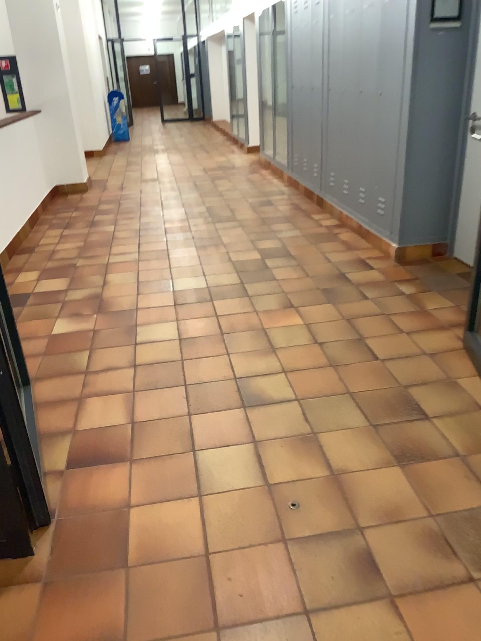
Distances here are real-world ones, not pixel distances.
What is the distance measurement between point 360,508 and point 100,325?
6.47 ft

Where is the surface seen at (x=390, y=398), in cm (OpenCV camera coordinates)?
(68, 38, 239)

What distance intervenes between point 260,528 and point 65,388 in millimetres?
1302

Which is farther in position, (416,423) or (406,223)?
(406,223)

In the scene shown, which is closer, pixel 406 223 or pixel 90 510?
pixel 90 510

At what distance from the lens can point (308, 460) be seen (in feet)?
6.66

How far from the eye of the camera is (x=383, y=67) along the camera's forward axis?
3908 mm

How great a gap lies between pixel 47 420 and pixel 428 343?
1.93 meters

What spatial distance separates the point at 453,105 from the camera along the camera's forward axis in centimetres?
367

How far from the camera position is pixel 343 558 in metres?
1.62

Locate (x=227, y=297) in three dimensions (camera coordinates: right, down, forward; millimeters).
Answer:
(-75, -102, 3521)

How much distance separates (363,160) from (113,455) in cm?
333

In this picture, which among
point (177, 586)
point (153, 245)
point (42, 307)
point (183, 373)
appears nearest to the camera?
point (177, 586)

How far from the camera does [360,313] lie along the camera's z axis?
322 centimetres

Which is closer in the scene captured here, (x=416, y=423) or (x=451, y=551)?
(x=451, y=551)

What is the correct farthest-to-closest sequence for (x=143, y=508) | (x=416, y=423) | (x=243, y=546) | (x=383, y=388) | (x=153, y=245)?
(x=153, y=245) → (x=383, y=388) → (x=416, y=423) → (x=143, y=508) → (x=243, y=546)

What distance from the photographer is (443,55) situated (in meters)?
3.53

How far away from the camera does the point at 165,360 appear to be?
2783mm

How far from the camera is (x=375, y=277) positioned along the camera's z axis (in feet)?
12.3

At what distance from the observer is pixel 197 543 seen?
170 cm

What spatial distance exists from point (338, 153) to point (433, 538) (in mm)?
3878

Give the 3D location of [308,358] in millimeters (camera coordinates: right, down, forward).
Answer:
(353, 229, 2750)

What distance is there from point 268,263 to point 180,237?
1.06m
